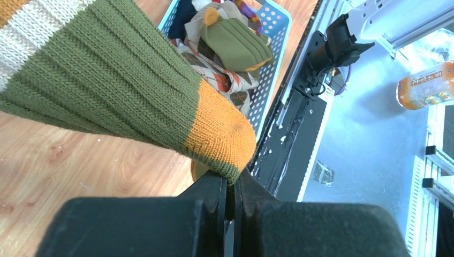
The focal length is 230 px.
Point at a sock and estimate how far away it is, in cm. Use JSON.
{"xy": [98, 77], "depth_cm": 8.0}
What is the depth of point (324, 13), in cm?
65.4
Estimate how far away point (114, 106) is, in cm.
8.4
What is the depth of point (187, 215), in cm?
3.3
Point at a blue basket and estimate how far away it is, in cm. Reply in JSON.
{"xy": [273, 14], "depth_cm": 47.1}
